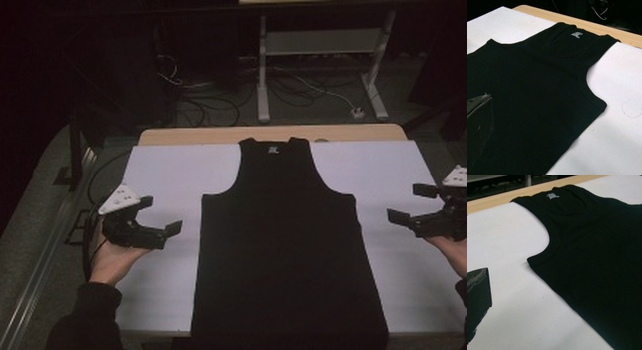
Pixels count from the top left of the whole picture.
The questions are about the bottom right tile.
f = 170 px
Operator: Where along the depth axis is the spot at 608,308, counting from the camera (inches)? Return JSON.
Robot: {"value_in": 8.6}
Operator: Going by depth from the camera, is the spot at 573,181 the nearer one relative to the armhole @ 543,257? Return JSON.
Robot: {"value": false}
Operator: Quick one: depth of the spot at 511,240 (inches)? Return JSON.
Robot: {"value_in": 11.9}
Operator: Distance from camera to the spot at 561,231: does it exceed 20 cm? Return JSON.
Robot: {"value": true}
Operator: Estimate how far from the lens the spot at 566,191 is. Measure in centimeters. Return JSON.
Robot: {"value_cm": 45.7}
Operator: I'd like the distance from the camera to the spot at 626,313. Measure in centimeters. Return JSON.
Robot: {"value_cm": 21.4}
